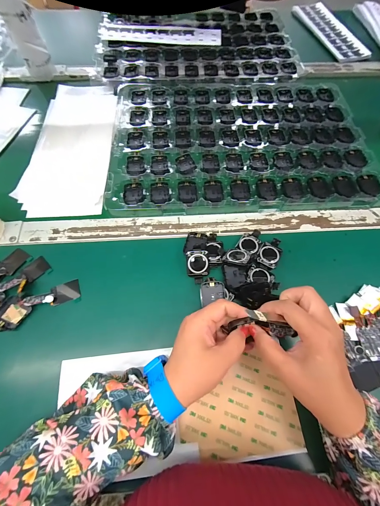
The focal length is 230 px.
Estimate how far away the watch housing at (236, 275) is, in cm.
33.4
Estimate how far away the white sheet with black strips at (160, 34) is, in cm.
58.6
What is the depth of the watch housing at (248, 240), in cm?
36.2
